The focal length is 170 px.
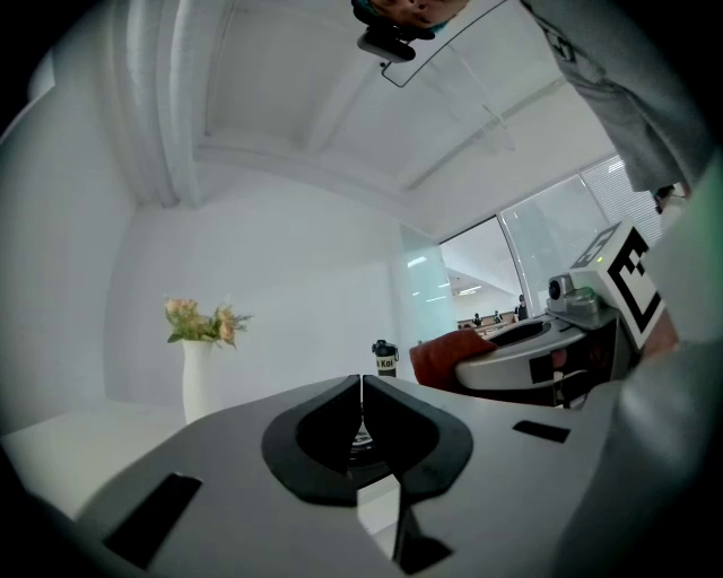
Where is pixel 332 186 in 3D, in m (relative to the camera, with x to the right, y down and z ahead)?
(-0.287, -1.075, 1.573)

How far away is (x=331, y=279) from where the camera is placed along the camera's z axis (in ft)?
4.24

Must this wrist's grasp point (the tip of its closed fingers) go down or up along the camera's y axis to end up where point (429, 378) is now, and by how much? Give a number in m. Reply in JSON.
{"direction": "down", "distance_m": 0.028}

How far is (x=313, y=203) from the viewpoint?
1382mm

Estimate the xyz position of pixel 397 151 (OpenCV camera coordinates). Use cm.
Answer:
(48.5, -187.8, 188.4)

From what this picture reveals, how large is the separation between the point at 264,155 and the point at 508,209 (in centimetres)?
268.2

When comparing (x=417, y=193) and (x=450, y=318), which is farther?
(x=417, y=193)

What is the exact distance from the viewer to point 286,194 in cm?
126.3

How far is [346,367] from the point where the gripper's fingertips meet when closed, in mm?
1184

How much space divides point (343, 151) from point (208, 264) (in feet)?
6.70

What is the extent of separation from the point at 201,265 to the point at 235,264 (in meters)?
0.22

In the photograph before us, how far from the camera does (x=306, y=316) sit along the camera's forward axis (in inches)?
44.30

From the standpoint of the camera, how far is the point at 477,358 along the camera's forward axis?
0.377ft

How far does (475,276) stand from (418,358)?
2.95 meters

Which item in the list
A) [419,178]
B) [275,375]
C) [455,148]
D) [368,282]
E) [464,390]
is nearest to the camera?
[464,390]

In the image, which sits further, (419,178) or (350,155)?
(419,178)

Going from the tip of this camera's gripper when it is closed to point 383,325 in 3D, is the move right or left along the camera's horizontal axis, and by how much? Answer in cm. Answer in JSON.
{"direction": "right", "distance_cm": 18.7}

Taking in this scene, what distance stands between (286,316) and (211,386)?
0.62 meters

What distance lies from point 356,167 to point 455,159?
1.43 meters

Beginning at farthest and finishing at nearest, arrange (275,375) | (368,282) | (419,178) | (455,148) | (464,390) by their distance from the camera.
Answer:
(419,178)
(455,148)
(368,282)
(275,375)
(464,390)

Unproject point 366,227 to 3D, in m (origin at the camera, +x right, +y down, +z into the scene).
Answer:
(0.057, -0.638, 1.626)

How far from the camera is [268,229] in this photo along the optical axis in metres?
1.11

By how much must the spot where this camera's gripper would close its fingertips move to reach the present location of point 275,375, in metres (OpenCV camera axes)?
(-0.532, 0.460, 0.813)

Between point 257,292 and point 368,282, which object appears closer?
point 257,292

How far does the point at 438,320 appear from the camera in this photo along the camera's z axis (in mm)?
1846

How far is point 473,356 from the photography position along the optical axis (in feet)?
0.40

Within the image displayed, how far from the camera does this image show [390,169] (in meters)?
2.13
